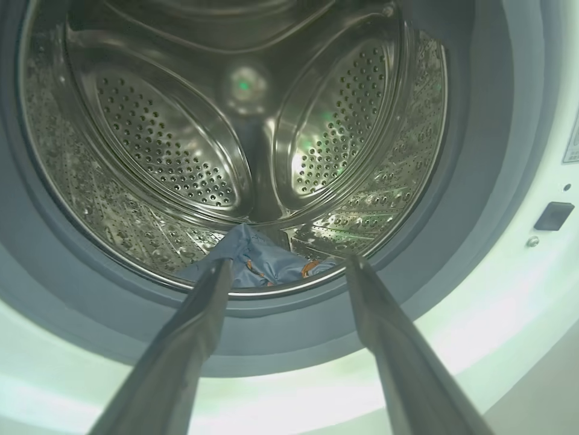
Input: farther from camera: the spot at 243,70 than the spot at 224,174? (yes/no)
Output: no
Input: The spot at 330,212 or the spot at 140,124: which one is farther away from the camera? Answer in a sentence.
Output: Between the spot at 330,212 and the spot at 140,124, the one lying at greater depth is the spot at 330,212.
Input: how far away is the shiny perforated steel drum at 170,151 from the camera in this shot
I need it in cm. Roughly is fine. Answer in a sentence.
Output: From where the picture was taken, the shiny perforated steel drum at 170,151 is about 45 cm away.
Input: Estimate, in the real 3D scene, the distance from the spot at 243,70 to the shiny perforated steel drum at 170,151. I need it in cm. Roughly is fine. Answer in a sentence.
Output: From the spot at 243,70 to the shiny perforated steel drum at 170,151 it is 16 cm.
